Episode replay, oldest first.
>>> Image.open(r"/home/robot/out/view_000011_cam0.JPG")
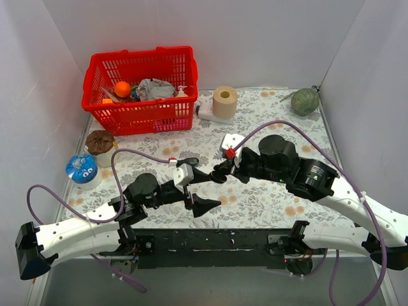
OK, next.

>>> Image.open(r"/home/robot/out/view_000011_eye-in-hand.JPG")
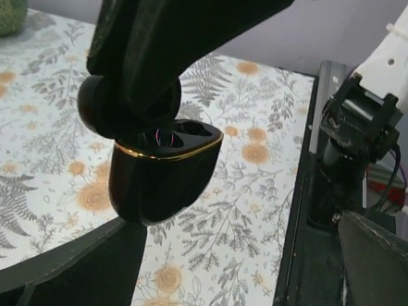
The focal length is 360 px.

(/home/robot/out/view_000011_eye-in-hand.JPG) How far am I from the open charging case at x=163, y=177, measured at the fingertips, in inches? Close to 1.9 inches.
